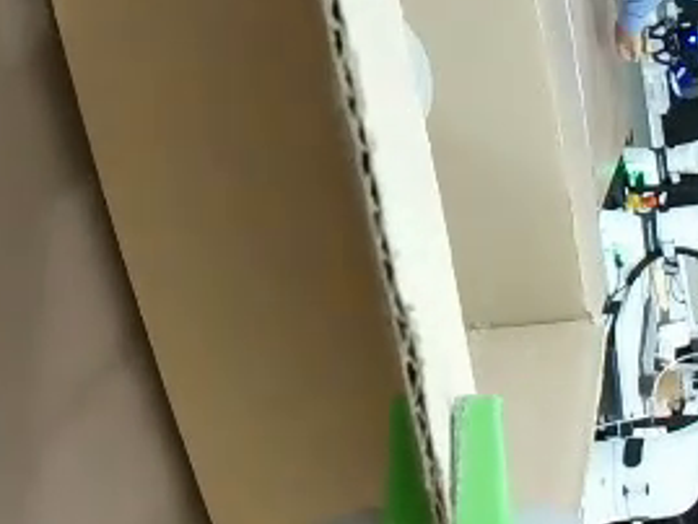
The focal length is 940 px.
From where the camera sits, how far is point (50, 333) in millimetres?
252

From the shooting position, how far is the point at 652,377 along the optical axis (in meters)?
2.746

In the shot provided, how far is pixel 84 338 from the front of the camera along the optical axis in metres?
0.265

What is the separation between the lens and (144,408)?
0.286 meters

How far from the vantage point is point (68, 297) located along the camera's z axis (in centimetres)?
26.0

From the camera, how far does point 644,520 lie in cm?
118.5

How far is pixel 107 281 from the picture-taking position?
0.905 feet

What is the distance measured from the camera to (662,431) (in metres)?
1.207
